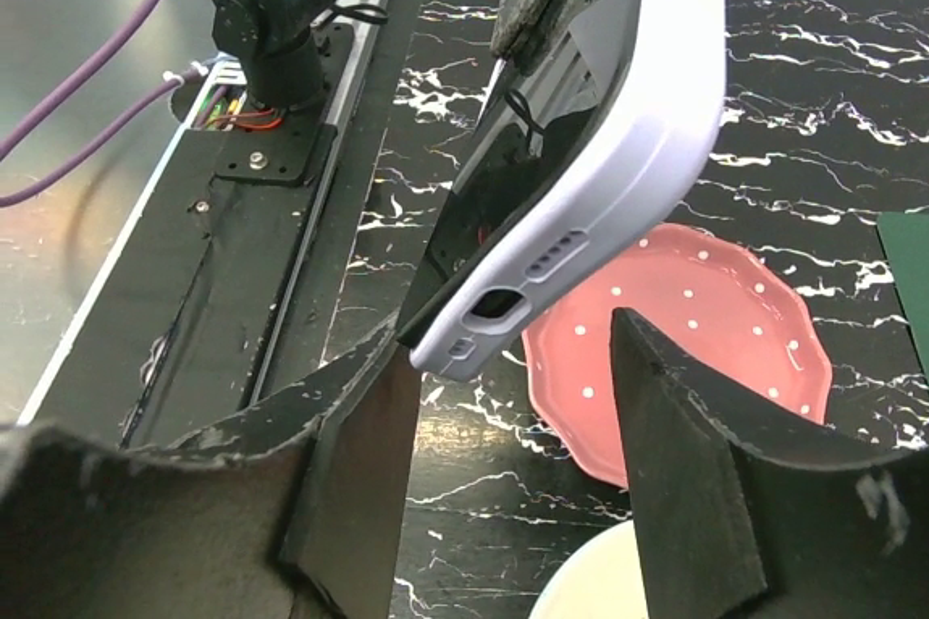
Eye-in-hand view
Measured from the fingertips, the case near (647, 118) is 0.09 meters away.
